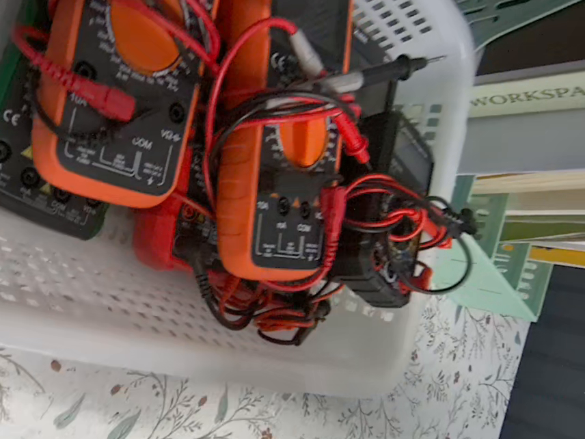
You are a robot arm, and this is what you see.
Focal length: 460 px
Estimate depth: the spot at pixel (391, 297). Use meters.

Roughly 0.318 m

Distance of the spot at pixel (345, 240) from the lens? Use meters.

Roughly 0.302 m

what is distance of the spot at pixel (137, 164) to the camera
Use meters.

Roughly 0.213 m

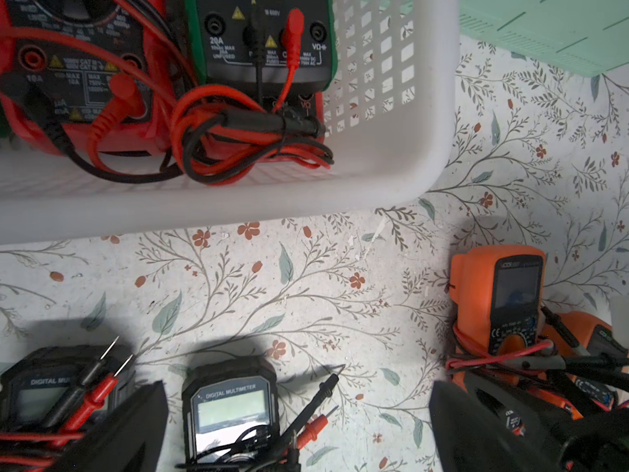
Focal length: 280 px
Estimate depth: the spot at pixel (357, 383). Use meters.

Roughly 0.257 m

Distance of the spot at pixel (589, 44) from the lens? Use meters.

Roughly 0.286 m

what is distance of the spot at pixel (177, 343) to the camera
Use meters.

Roughly 0.201 m

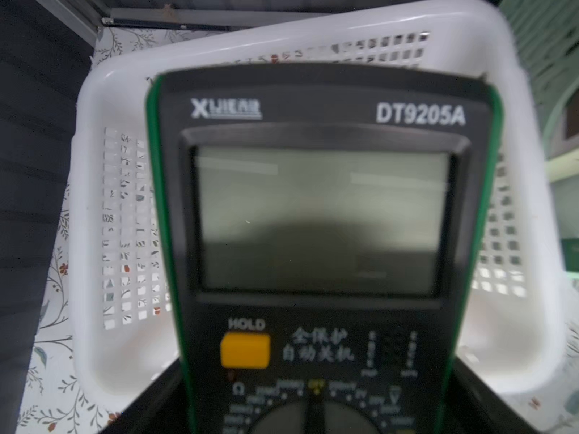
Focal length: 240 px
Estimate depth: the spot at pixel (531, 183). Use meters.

Roughly 0.155 m

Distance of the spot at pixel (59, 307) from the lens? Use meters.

Roughly 0.330 m

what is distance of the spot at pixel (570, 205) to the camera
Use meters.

Roughly 0.186 m

